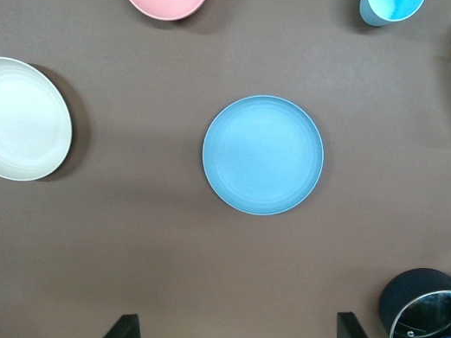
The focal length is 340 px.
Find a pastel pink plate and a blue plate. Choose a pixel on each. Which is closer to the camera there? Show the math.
Pastel pink plate: pixel (164, 3), depth ≈ 50.4 cm
Blue plate: pixel (262, 153), depth ≈ 57.1 cm
Depths: 50.4 < 57.1
Answer: pastel pink plate
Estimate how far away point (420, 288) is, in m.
0.566
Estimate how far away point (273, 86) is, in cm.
54.6
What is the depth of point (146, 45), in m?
0.535
